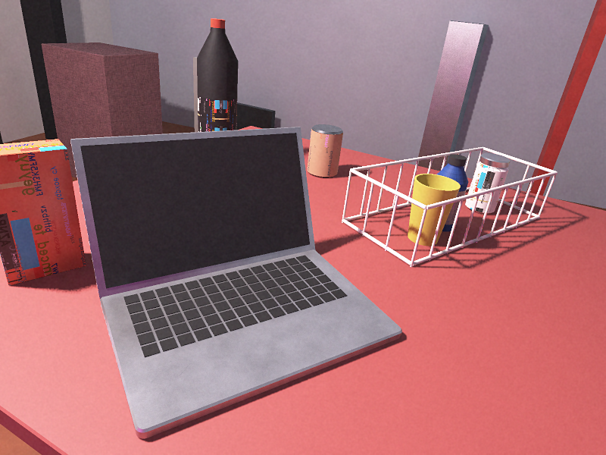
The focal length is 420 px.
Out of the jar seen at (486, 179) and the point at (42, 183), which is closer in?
point at (42, 183)
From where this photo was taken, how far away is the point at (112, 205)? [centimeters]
52
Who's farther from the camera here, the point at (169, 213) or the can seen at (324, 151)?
can seen at (324, 151)
